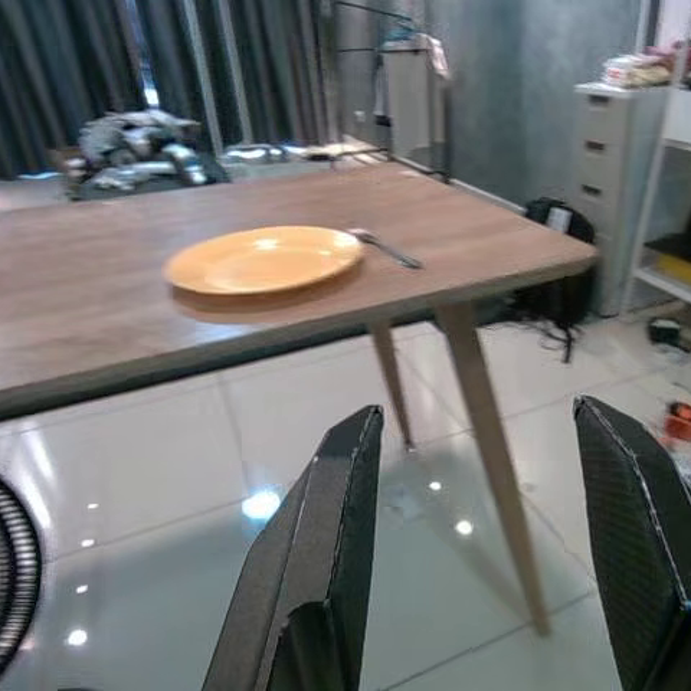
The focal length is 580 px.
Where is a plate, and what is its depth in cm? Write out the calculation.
Location: (193, 269)
Opposite edges: (164, 273), (361, 248)
Span in pixels = sqrt((361 - 164)^2 + (273 - 248)^2) = 199 px
True span: about 20.5 cm
Distance from the camera = focal length * true span / span in pixels = 580 * 20.5 / 199 = 59.7 cm
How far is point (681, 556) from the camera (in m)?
0.071
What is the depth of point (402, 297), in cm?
55.3
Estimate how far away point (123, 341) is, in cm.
49.0
